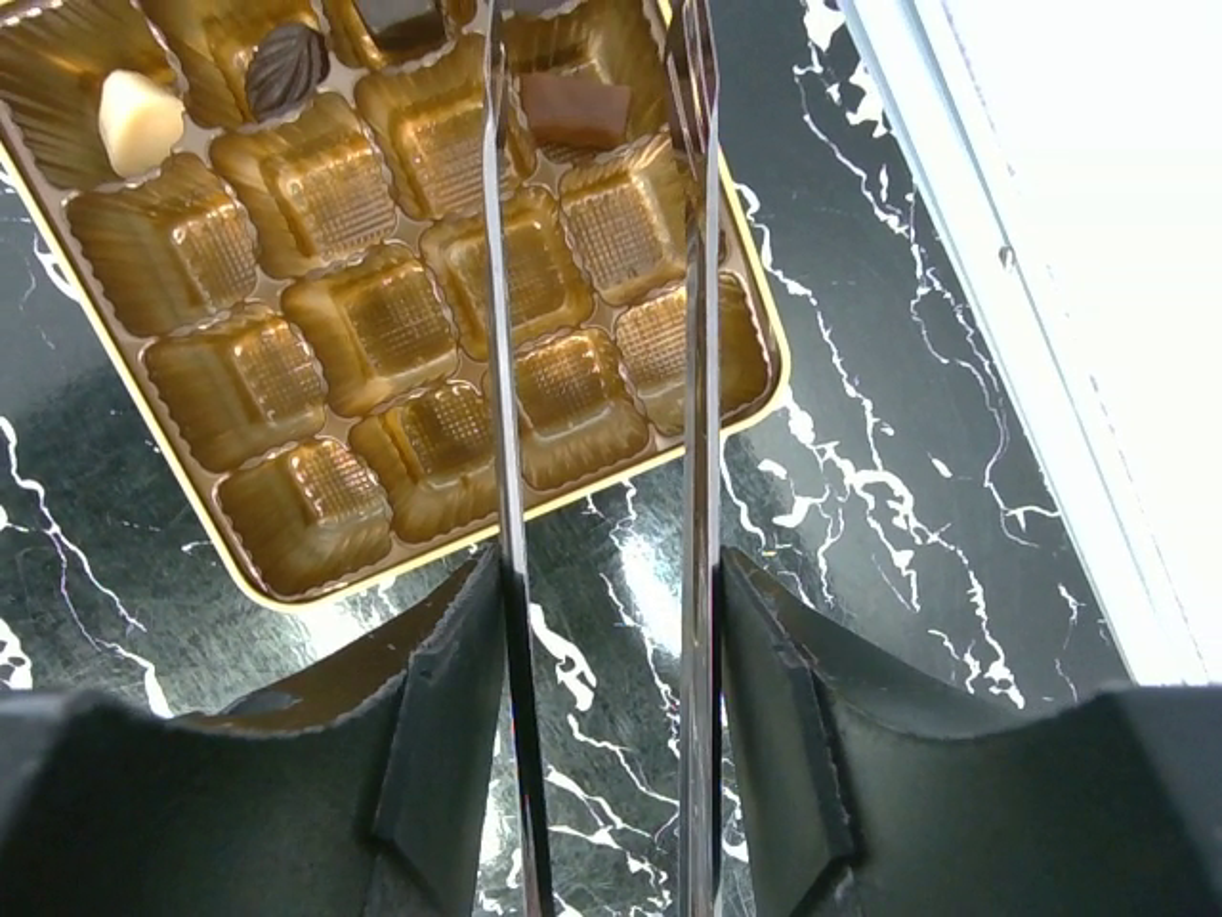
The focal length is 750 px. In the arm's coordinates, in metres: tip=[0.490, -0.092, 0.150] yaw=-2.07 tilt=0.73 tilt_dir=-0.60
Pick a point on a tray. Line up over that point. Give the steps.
Tray: pixel (281, 281)
Going straight down, the gripper lands at: (590, 493)
Gap right in the picture: about -0.088 m
Gap up in the picture: about 0.064 m
Picture right, in the arm's axes = (cos(yaw), sin(yaw)) = (cos(-2.07), sin(-2.07)) = (-0.479, -0.878)
Picture up, in the arm's axes = (-sin(yaw), cos(yaw)) = (0.878, -0.479)
Move = gap right * picture right + gap up * picture up = -0.088 * (-0.479, -0.878) + 0.064 * (0.878, -0.479) = (0.098, 0.047) m
Goal = tip + move = (0.490, -0.092) + (0.098, 0.047) = (0.588, -0.045) m
Length of the move = sqrt(0.098^2 + 0.047^2) = 0.109 m
Lined up already (within 0.02 m)? 0.109 >= 0.02, so no
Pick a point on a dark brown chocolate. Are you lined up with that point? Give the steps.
Dark brown chocolate: pixel (291, 62)
Going straight down, the gripper lands at: (590, 493)
Gap right in the picture: about -0.089 m
Gap up in the picture: about 0.132 m
Picture right, in the arm's axes = (cos(yaw), sin(yaw)) = (cos(-2.07), sin(-2.07)) = (-0.479, -0.878)
Picture up, in the arm's axes = (-sin(yaw), cos(yaw)) = (0.878, -0.479)
Move = gap right * picture right + gap up * picture up = -0.089 * (-0.479, -0.878) + 0.132 * (0.878, -0.479) = (0.159, 0.015) m
Goal = tip + move = (0.490, -0.092) + (0.159, 0.015) = (0.649, -0.077) m
Length of the move = sqrt(0.159^2 + 0.015^2) = 0.160 m
Lined up (within 0.02 m)? 0.160 >= 0.02, so no
